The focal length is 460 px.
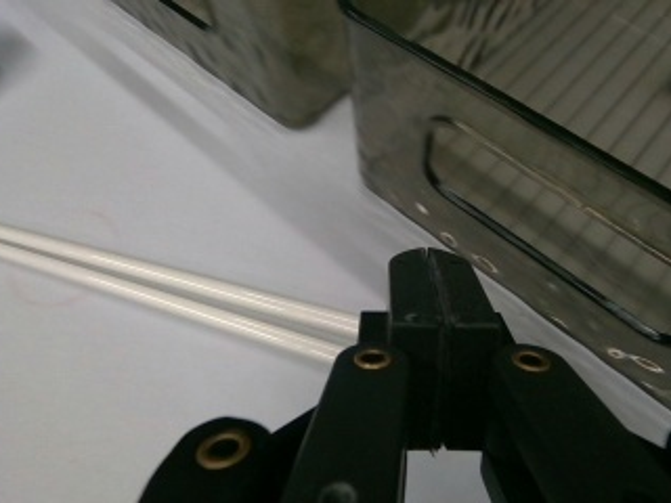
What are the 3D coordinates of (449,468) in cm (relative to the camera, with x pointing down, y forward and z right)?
(6.2, 12.7, 3.3)

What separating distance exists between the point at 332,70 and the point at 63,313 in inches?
5.21

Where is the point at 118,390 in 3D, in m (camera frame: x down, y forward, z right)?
(0.045, 0.153, -0.069)

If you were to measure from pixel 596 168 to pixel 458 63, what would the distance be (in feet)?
0.375

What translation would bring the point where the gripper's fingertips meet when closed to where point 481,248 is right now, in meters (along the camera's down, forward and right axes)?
(-0.008, 0.032, 0.027)

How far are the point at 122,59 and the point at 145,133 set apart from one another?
1.96 inches

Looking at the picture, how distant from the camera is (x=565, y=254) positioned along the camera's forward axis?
15.8 centimetres

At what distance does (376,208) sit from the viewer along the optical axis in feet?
0.564

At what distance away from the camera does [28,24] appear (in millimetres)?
242

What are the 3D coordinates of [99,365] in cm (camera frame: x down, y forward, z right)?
(3.8, 15.7, -7.7)

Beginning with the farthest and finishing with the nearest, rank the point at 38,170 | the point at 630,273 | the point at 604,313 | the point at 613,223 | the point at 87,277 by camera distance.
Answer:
the point at 38,170 > the point at 87,277 > the point at 630,273 > the point at 604,313 > the point at 613,223

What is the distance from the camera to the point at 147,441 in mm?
144

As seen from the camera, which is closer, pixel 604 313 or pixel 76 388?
pixel 604 313

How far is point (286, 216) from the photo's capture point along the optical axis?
174mm

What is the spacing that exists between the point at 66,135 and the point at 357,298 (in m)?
0.147

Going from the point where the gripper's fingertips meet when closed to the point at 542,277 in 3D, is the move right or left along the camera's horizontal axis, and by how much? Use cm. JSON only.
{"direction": "right", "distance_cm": 4.1}

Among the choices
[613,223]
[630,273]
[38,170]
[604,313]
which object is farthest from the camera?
[38,170]

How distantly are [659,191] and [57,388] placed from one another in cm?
17.7

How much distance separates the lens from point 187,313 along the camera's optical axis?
0.162 m

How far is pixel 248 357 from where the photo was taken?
0.152m

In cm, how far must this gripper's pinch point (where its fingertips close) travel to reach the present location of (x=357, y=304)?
4.7

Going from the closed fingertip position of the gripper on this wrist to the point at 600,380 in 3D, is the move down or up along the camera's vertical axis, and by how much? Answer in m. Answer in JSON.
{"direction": "down", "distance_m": 0.034}

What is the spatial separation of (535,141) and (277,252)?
3.94 inches

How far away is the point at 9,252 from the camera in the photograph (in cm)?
18.1

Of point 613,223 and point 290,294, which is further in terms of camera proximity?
point 290,294

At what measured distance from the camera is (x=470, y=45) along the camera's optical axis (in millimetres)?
183
